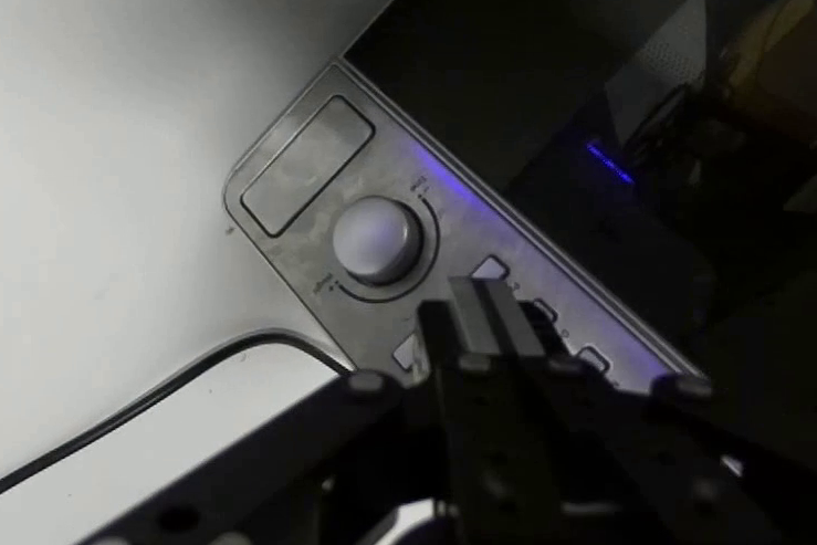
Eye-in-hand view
After swapping the wide rectangular button near 309,167 with the control panel near 475,223, is the control panel near 475,223 on the right or left side of the wide rectangular button near 309,167, as seen by the camera?
Options: right | left
left
A speaker who always confuses left and right asks for 'the left one' of the wide rectangular button near 309,167 and the control panel near 475,223 in this picture. Which do they actually want, the control panel near 475,223 or the wide rectangular button near 309,167?
Options: the control panel | the wide rectangular button
the control panel
